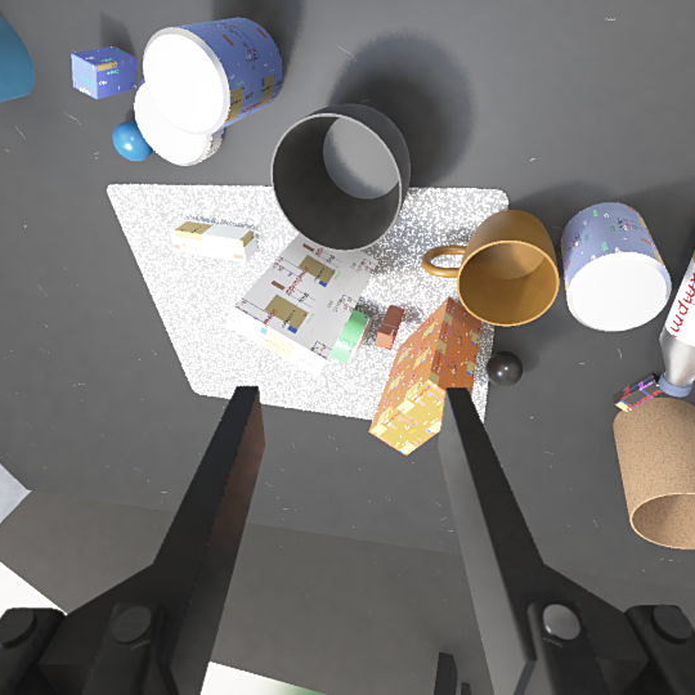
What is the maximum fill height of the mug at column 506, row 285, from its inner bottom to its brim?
About 7.8cm
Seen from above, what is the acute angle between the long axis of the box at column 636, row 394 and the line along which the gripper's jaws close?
About 61°
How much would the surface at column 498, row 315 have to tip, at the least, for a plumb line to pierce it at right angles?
About 89°
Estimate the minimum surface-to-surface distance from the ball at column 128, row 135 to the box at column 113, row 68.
About 2.8cm
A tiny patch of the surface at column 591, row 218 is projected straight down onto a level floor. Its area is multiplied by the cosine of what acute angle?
About 90°
